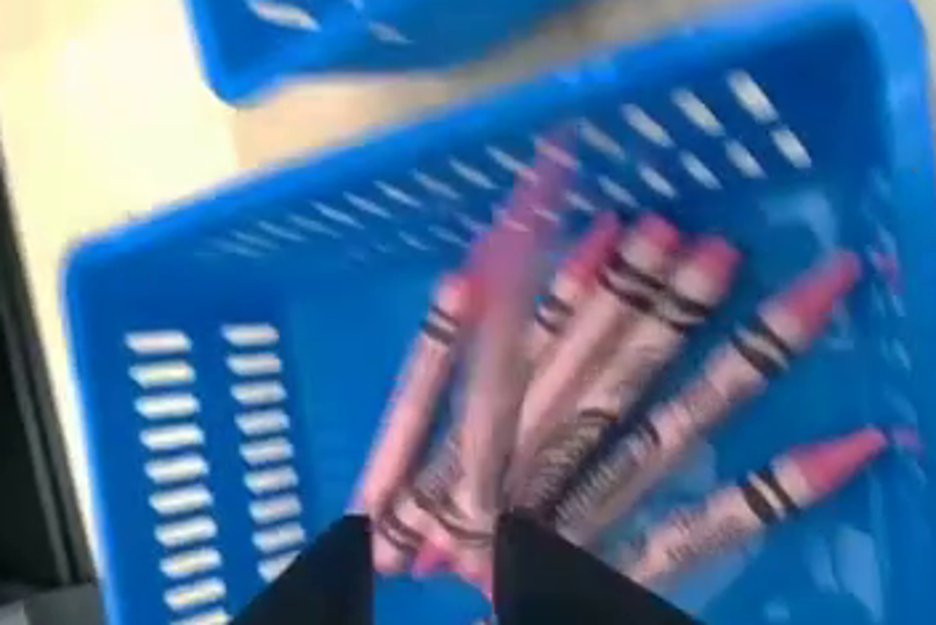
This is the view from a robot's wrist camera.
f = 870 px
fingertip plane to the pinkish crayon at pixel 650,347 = 4.7 cm
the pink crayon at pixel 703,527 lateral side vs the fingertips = Right
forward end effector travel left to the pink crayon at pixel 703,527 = 3.7 cm
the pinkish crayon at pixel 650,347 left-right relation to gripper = Right
